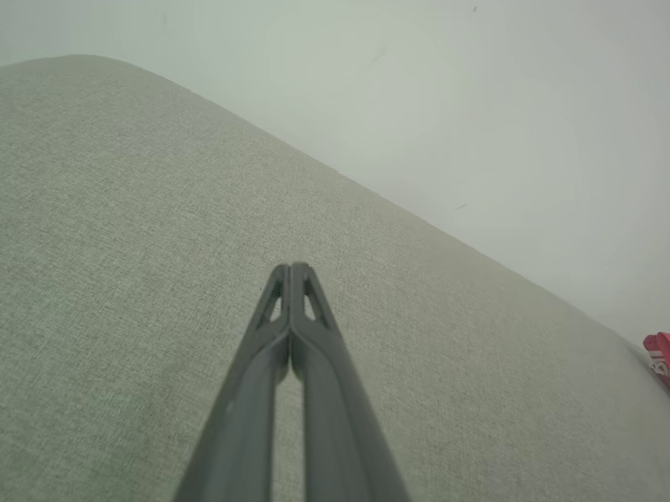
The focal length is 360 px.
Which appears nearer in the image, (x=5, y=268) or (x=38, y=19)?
(x=5, y=268)

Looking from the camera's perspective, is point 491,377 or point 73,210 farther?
point 491,377

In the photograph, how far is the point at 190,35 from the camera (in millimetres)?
564

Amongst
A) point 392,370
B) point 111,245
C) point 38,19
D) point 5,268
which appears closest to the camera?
point 5,268

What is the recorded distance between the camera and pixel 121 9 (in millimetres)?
543

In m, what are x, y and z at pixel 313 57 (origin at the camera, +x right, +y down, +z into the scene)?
(-0.034, -0.308, 0.579)

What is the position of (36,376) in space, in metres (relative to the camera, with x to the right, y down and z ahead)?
(-0.132, 0.056, 0.139)

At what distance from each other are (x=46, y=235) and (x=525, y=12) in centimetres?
65.0

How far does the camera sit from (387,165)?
2.183 ft

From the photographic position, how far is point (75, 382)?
147 millimetres

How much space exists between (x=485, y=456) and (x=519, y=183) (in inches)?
21.36

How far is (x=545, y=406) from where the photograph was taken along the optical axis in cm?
32.4

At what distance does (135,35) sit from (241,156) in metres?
0.404

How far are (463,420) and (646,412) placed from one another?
331 mm

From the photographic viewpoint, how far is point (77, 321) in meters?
0.164

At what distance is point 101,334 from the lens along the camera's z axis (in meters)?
0.167

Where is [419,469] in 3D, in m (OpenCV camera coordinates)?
(0.050, 0.130, 0.215)

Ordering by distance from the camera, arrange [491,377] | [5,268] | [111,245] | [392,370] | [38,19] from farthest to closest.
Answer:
[38,19]
[491,377]
[392,370]
[111,245]
[5,268]

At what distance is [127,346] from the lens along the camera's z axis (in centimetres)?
17.0

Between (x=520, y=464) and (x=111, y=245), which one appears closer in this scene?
(x=111, y=245)

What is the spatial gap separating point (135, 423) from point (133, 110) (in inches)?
11.91

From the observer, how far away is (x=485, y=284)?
17.39 inches

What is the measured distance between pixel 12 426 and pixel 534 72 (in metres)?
0.715
